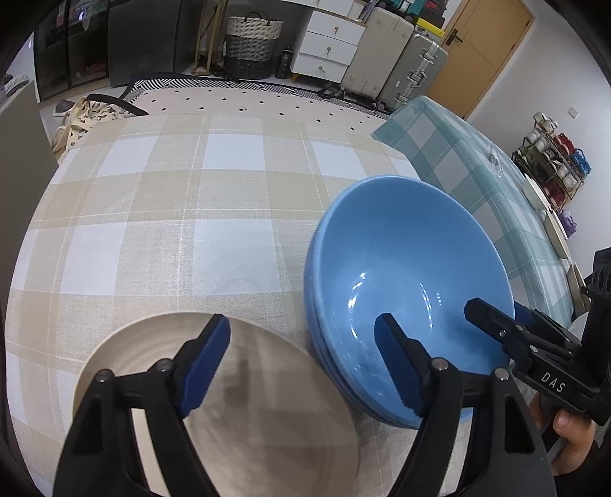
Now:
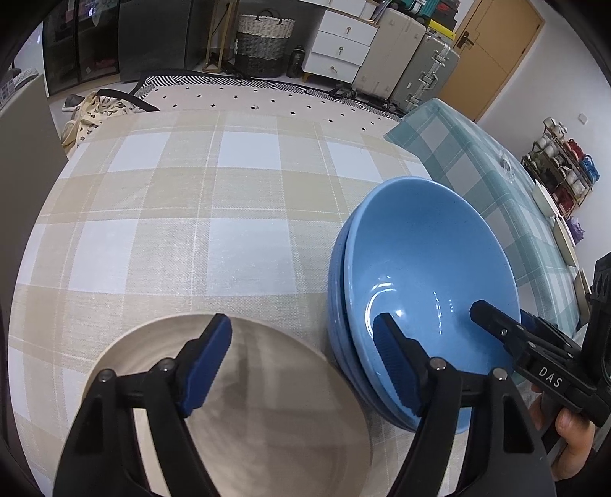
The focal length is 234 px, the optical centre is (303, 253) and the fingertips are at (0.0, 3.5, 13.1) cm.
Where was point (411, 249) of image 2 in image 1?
[393, 245]
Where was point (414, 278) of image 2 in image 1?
[397, 274]
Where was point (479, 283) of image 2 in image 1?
[470, 277]
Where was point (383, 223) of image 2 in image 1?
[362, 220]
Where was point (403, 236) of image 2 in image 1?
[384, 232]
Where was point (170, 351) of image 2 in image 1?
[158, 350]
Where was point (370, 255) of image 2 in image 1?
[351, 252]
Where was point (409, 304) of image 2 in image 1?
[393, 301]
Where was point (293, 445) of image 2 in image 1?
[289, 446]
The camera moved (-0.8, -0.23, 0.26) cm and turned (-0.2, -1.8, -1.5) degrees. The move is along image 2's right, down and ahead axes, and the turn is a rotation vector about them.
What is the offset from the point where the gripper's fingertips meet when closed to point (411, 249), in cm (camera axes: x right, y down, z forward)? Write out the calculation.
Match in image 1: (393, 245)
Lens distortion: small
Corrected for the turn = (393, 245) rotated by (0.2, 1.8, 1.5) degrees = (402, 247)
Parallax in x = 402 - 411 = -9 px, too small to triangulate
Estimated depth ≈ 18.0 cm
Right of the camera ≈ 8.9 cm
Down from the camera ≈ -0.3 cm
Offset = (right, down, depth) - fingertips = (8.9, -0.3, 18.0) - (0.0, 3.5, 13.1) = (8.9, -3.8, 4.9) cm
Is that point where the fingertips would close? no
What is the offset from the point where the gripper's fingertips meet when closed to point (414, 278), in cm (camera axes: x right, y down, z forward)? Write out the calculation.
Match in image 1: (397, 274)
Lens distortion: small
Corrected for the turn = (397, 274) rotated by (0.2, 1.8, 1.5) degrees = (405, 276)
Parallax in x = 405 - 414 = -9 px, too small to triangulate
Estimated depth ≈ 18.4 cm
Right of the camera ≈ 9.5 cm
Down from the camera ≈ 2.1 cm
Offset = (right, down, depth) - fingertips = (9.5, 2.1, 18.4) - (0.0, 3.5, 13.1) = (9.5, -1.4, 5.3) cm
Is that point where the fingertips would close? no
